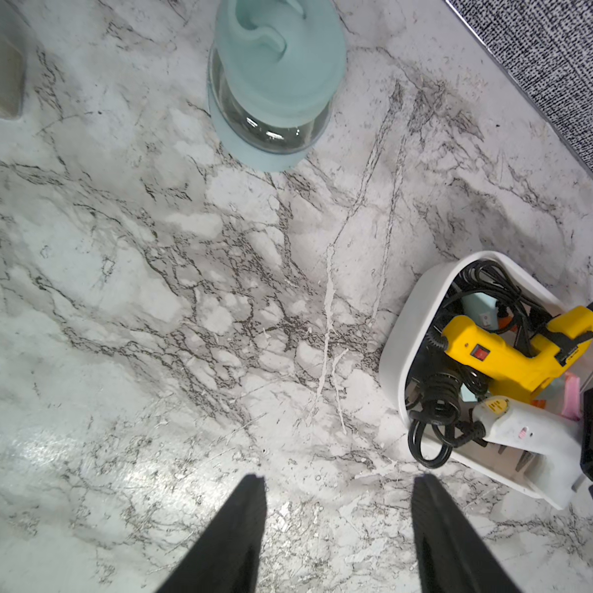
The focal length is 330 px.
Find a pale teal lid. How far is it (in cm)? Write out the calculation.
Pixel: (278, 40)
Endpoints: (223, 63), (345, 63)
Span in pixels = 345 - 223 = 122 px
True span ≈ 6.2 cm
Depth = focal length * true span / span in pixels = 330 * 6.2 / 122 = 16.8 cm
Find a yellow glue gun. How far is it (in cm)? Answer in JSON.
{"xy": [519, 375], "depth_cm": 26.2}
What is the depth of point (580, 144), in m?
0.376
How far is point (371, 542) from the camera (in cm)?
34.5
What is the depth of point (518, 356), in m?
0.257
